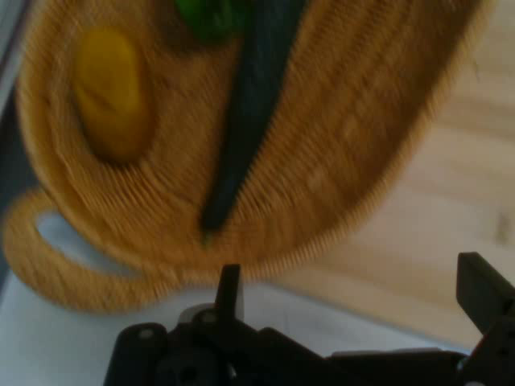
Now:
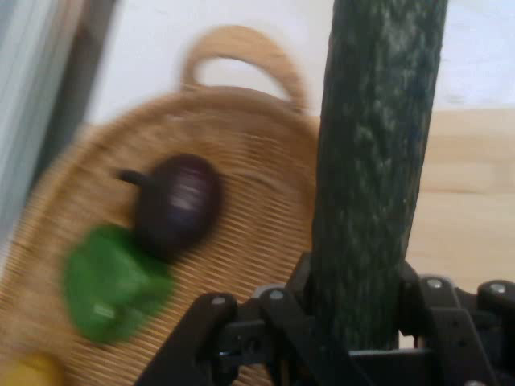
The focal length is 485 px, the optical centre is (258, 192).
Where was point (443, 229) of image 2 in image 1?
out of view
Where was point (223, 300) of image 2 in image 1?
moved
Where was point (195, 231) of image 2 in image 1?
out of view
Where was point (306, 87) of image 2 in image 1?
out of view
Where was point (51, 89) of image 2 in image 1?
out of view
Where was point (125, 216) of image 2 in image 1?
out of view
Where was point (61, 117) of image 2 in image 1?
out of view
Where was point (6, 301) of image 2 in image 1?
out of view
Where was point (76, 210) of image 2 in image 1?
out of view
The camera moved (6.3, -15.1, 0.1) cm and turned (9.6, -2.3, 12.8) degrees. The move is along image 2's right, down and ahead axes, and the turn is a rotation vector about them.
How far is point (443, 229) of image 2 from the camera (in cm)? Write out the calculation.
Match in image 1: out of view, so can't triangulate
Depth ≈ 34.8 cm
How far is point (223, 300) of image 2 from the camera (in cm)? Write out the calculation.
Match in image 1: it moved, so can't triangulate
Depth ≈ 13.7 cm
